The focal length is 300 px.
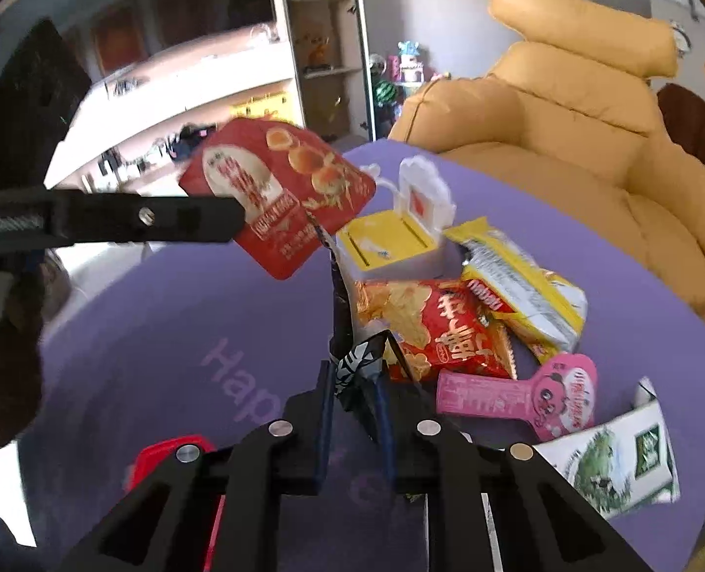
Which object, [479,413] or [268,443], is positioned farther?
[479,413]

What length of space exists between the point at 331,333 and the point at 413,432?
0.116 meters

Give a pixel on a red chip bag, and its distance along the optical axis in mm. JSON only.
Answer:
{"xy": [444, 333], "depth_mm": 149}

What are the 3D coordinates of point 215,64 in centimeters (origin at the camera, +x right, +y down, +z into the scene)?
(-67.6, -111.4, 109.8)

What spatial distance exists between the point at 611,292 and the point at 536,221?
0.336 ft

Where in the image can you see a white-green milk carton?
[615, 460]

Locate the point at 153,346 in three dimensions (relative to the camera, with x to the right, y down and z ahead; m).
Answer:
(-0.147, 0.044, 0.187)

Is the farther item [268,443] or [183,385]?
[183,385]

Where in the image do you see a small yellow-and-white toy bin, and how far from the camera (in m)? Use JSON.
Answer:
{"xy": [394, 245], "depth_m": 0.195}

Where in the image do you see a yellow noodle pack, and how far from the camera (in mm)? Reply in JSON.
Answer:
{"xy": [523, 283], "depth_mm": 155}

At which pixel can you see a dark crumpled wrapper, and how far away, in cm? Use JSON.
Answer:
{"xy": [351, 358], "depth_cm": 11.7}

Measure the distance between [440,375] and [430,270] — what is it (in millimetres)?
82

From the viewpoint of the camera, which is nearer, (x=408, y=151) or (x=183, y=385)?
(x=183, y=385)

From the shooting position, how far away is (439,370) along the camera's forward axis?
14.1 centimetres

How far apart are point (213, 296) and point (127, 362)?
89 mm

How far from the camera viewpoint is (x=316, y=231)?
0.130 meters

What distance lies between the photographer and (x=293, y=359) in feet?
0.573

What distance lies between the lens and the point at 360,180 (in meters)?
0.141

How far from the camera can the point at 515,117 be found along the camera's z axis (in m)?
0.561

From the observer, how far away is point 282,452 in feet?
0.226

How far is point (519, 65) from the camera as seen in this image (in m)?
0.605

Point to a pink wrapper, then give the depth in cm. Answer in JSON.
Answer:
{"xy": [523, 397], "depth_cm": 12.7}

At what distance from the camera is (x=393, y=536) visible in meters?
0.103
